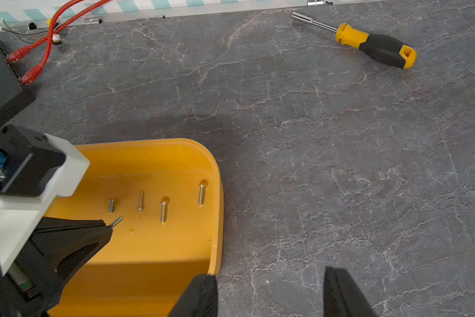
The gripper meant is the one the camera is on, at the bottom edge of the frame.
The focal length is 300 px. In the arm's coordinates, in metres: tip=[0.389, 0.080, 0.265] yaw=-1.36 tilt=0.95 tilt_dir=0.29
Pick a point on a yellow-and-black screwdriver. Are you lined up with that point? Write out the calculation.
Yellow-and-black screwdriver: pixel (378, 43)
Going straight down, the gripper lands at: (297, 295)
Gap right in the picture ~ 0.119 m
Gap up in the picture ~ 0.279 m
Picture right, in the arm's axes = (cos(yaw), sin(yaw)) = (cos(-1.36), sin(-1.36)) = (0.209, -0.978)
Picture up, in the arm's axes = (-sin(yaw), cos(yaw)) = (0.978, 0.209)
Move = gap right * picture right + gap up * picture up = 0.119 * (0.209, -0.978) + 0.279 * (0.978, 0.209) = (0.298, -0.058) m
New position = tip + move = (0.389, 0.080) + (0.298, -0.058) = (0.687, 0.022) m
Distance to move = sqrt(0.298**2 + (-0.058)**2) = 0.304 m
Lined up (within 0.02 m)? 0.304 >= 0.02, so no
